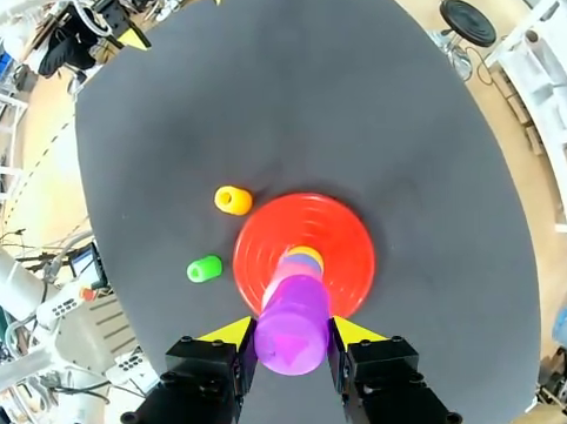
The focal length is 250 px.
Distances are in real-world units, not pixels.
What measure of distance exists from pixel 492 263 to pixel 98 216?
64.3 cm

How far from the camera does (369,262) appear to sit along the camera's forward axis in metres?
0.265

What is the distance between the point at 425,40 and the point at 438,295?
1.311 ft

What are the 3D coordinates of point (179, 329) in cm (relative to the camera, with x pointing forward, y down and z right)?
(32.2, 17.3, -16.0)

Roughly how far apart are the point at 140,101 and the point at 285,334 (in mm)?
445

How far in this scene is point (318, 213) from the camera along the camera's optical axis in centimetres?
27.8

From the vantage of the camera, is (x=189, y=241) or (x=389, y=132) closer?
(x=389, y=132)

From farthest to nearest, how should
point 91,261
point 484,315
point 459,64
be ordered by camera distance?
1. point 459,64
2. point 91,261
3. point 484,315

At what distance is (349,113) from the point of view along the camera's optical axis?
0.301m

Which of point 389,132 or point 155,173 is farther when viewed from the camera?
point 155,173

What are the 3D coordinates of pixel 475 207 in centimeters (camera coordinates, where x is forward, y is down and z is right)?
(26.7, -1.2, 26.2)

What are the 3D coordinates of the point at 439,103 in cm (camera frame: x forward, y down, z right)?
(28.1, -16.1, 21.8)

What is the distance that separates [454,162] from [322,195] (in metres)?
0.192

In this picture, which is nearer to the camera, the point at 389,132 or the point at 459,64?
the point at 389,132

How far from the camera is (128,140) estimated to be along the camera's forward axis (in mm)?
354

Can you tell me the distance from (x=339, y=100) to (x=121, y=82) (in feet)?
1.370

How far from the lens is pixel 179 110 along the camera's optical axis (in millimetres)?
340

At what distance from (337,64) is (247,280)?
318mm

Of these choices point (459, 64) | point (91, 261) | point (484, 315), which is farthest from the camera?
point (459, 64)

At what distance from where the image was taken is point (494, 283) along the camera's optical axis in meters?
0.254

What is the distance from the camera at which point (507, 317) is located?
0.243m

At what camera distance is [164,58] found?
35.5 centimetres

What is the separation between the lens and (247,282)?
0.285 meters
